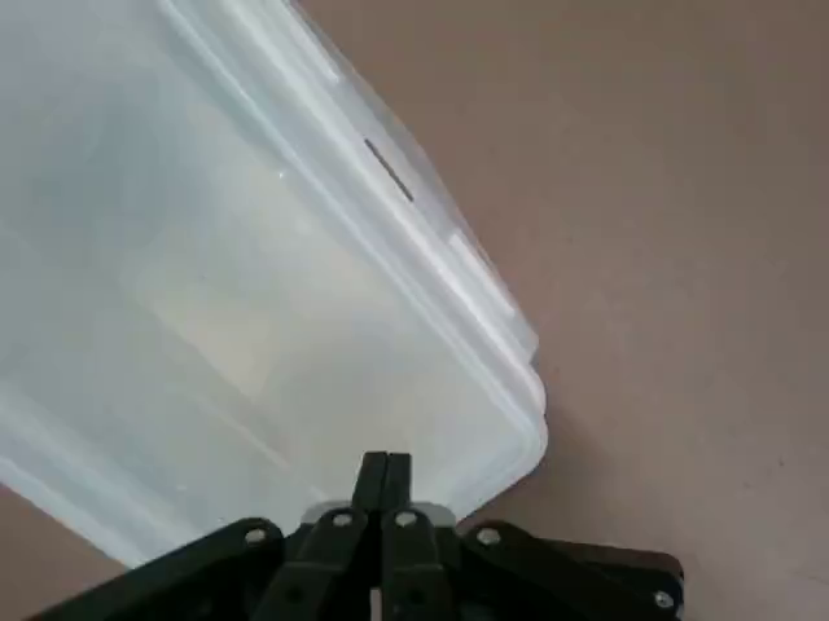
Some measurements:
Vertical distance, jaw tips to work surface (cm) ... 14
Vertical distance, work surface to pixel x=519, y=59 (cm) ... 0
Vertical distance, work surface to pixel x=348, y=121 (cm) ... 11
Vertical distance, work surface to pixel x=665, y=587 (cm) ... 14
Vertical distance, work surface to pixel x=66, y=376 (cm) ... 0
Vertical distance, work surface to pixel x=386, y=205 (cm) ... 11
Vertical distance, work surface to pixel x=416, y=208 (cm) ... 11
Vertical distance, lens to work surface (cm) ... 27
